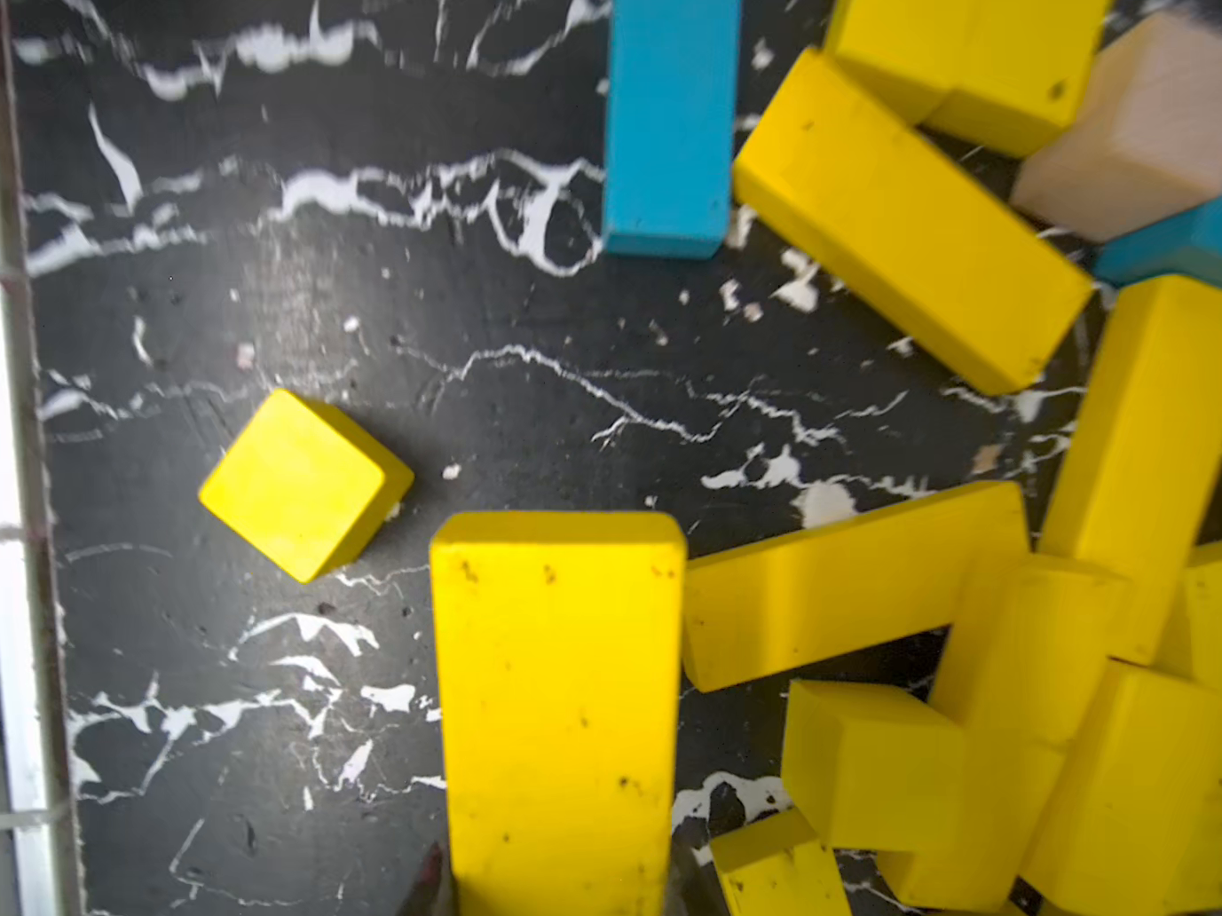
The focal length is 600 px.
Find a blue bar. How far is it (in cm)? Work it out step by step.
Location: (674, 28)
Opposite edges: (607, 119), (733, 125)
Apparent span = √((733 − 607)² + (125 − 119)²) = 126 px
Actual span ≈ 2.9 cm
Distance from the camera = focal length × actual span ÷ apparent span = 600 × 2.9 ÷ 126 = 13.8 cm
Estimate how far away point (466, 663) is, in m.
0.074
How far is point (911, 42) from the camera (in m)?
0.141
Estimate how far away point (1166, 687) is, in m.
0.144
